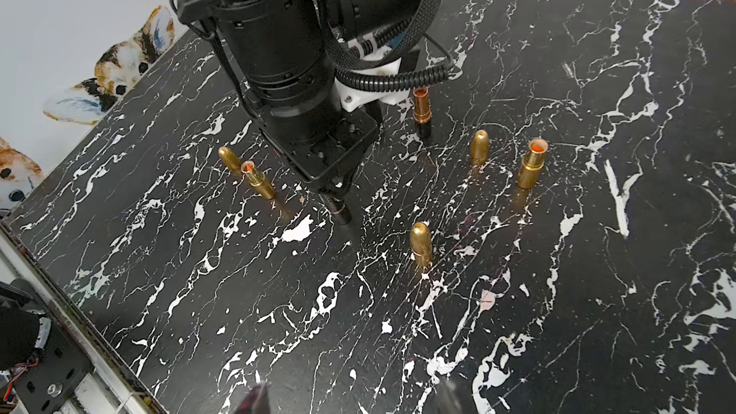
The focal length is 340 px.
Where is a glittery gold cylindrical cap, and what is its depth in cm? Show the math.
Location: (257, 179)
Endpoints: (243, 163), (273, 197)
Size in the image = √((273 − 243)² + (197 − 163)²) = 45 px
Real size ≈ 5.6 cm
Distance = focal length × real size / size in the image = 340 × 5.6 / 45 = 42.3 cm
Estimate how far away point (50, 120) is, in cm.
61.9
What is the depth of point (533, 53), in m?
0.441
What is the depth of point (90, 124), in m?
0.671
